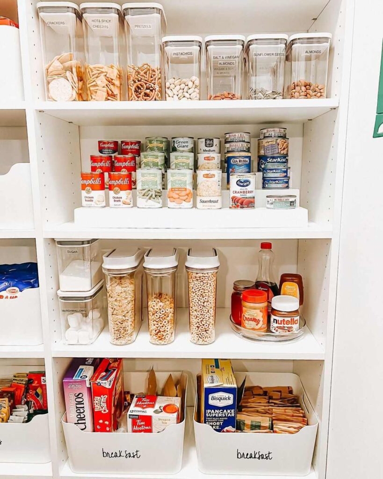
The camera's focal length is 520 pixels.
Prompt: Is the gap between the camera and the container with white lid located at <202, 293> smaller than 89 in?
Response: Yes

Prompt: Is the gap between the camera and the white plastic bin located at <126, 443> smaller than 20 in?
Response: No

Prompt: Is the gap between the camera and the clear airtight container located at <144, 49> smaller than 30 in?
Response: No

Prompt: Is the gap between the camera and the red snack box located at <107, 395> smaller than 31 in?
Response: No

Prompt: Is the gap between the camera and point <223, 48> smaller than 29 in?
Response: No

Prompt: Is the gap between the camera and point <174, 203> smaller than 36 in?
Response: No

